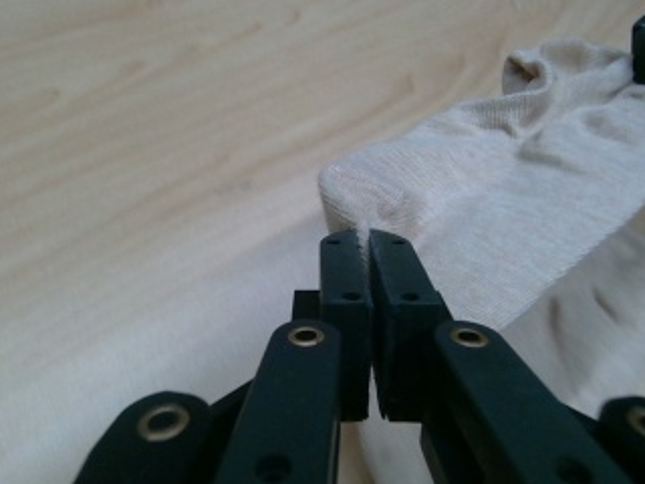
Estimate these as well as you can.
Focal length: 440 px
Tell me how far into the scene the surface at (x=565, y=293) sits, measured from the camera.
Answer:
approximately 18.8 centimeters
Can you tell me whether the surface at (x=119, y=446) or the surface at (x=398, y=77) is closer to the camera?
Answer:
the surface at (x=119, y=446)
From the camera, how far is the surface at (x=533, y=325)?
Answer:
approximately 17.8 centimeters
